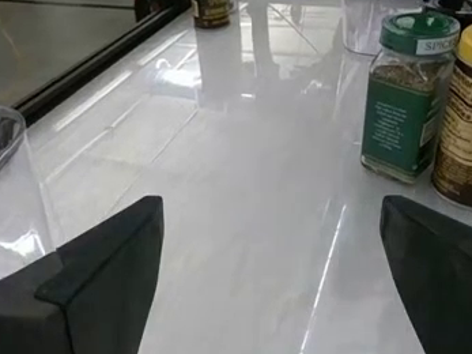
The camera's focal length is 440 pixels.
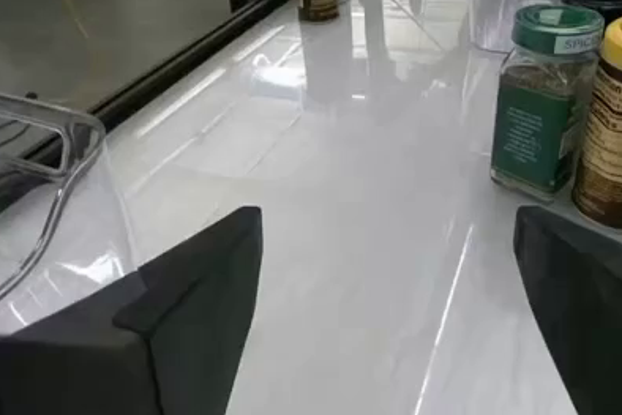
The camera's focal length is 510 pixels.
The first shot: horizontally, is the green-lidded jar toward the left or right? right
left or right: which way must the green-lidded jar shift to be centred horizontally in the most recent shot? left
